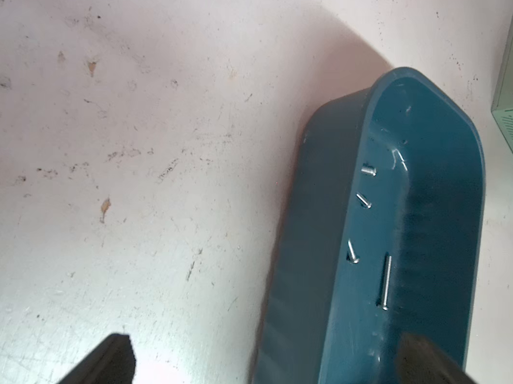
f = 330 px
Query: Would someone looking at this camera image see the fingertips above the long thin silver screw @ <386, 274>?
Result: No.
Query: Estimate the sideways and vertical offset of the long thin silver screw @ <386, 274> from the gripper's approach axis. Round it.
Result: It's 11cm to the right and 12cm down.
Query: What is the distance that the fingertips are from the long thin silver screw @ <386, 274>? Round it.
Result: I estimate 23cm.
